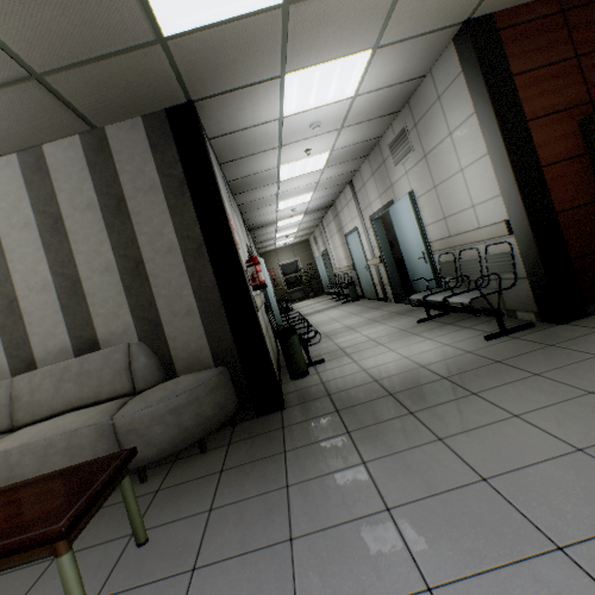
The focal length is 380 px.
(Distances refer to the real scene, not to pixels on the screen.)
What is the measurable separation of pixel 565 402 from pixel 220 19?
11.8ft

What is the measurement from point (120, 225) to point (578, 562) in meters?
4.01

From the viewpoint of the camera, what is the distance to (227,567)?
1868 mm

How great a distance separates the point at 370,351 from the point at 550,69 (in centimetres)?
374

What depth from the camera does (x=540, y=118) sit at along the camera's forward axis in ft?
13.2

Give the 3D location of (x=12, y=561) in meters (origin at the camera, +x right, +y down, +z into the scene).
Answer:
(-1.19, 1.09, 1.58)

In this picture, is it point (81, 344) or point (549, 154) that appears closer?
point (81, 344)

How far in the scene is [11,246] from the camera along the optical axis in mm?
3709

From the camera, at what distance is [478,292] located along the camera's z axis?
459 cm

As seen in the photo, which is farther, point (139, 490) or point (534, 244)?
point (534, 244)

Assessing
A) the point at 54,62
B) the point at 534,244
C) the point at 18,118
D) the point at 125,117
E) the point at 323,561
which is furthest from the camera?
the point at 534,244

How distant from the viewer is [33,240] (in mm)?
3723

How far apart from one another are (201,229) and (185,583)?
9.43 feet

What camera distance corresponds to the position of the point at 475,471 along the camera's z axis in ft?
6.81

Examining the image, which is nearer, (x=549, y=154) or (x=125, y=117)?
(x=125, y=117)

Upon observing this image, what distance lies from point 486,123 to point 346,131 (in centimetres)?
246

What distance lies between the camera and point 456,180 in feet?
16.8

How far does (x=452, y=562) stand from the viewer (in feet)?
5.12

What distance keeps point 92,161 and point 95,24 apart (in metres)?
1.56

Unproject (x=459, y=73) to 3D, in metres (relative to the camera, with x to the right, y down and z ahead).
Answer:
(1.83, -2.56, 4.32)

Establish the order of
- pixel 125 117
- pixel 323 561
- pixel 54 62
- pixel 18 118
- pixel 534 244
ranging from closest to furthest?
pixel 323 561 < pixel 54 62 < pixel 18 118 < pixel 125 117 < pixel 534 244

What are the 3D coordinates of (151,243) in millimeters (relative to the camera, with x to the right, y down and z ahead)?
(-1506, -561, 3803)

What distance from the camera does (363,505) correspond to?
2.05 metres
